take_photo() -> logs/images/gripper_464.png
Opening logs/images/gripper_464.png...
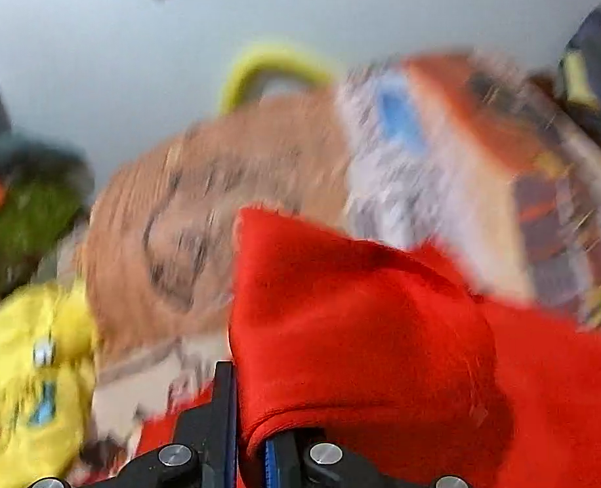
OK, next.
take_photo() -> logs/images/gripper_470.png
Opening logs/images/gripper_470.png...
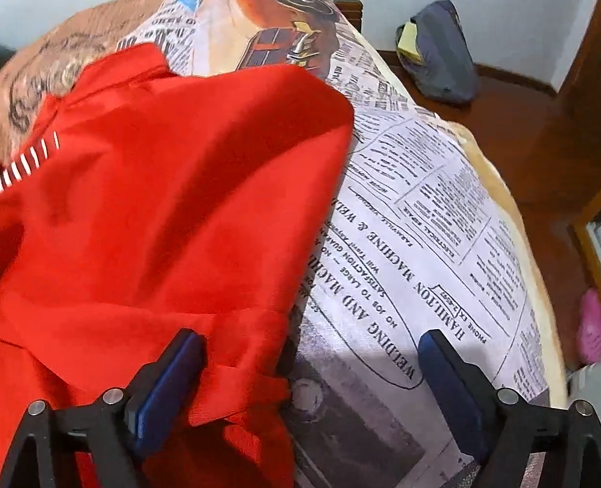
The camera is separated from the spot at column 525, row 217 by 0.778 m.
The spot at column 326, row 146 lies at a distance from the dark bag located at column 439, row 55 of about 1.172 m.
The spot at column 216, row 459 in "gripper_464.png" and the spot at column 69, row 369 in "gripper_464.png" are 0.532 m apart.
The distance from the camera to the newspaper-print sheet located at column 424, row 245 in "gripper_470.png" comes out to 0.135 m.
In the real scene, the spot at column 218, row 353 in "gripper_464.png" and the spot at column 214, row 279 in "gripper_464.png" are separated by 0.108 m, point to point.
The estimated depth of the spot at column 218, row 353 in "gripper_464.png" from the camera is 0.454 m.
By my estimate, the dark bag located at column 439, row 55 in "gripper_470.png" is 0.924 m from the camera.
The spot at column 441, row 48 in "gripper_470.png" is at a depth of 0.906 m.
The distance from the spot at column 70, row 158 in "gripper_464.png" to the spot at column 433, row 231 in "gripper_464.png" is 1.525 m.
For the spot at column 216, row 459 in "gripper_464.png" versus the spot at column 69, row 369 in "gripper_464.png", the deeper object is the spot at column 69, row 369 in "gripper_464.png".
